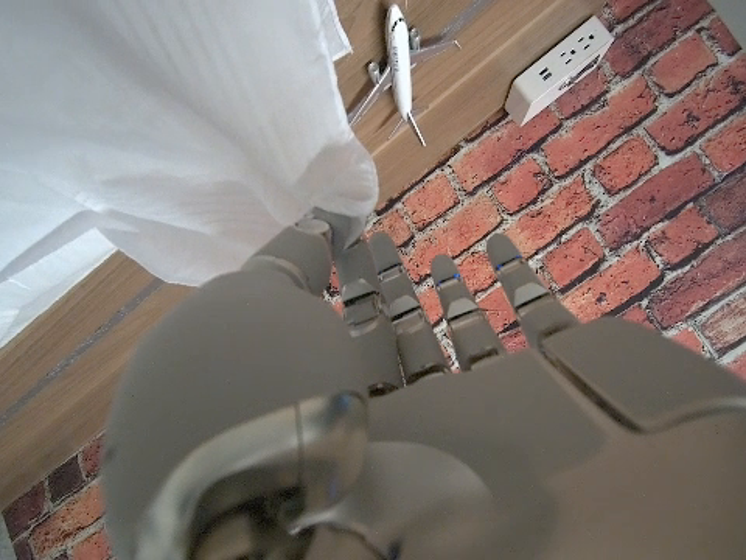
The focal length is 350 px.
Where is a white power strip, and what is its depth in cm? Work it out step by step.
Position in the image: (569, 61)
Endpoints: (544, 54), (570, 86)
Apparent size = √((570 − 544)² + (86 − 54)²) = 41 px
True size ≈ 5.8 cm
Distance from the camera = focal length × true size ÷ apparent size = 350 × 5.8 ÷ 41 = 49.5 cm
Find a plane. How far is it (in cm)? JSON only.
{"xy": [387, 75], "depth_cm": 30.4}
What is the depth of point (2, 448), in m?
0.477
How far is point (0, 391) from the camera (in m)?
0.361
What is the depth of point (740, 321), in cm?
52.9
